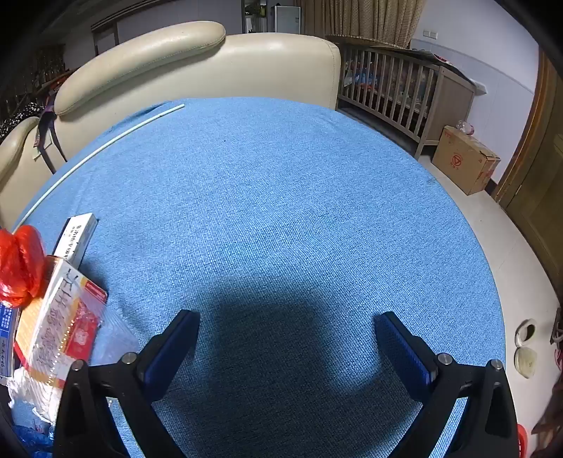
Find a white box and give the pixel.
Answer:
(76,236)

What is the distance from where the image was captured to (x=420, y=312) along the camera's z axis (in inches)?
4.47

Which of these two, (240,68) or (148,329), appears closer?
(148,329)

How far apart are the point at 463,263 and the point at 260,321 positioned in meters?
0.165

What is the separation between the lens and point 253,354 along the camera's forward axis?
0.337 feet

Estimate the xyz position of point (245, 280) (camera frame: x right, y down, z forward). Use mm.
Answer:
(-24, 20, 129)

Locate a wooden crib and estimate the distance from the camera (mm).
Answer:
(405, 85), 1108 mm

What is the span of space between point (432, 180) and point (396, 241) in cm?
13.2

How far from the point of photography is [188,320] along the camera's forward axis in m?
0.097

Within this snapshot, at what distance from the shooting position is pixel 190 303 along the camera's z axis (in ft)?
0.391

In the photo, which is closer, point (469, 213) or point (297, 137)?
point (297, 137)

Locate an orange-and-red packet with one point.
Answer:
(62,328)

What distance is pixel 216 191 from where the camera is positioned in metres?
0.182

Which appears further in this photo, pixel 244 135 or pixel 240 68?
pixel 240 68

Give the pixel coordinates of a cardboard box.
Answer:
[465,159]

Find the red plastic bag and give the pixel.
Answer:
(19, 264)

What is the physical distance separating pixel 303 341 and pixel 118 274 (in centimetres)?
14.2

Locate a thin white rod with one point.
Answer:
[94, 152]

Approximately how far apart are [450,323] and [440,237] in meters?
0.076

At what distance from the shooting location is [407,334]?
0.081 m

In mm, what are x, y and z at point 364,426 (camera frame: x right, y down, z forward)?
(41, 91, 77)

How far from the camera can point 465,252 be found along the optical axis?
141 millimetres

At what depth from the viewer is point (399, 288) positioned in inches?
4.91
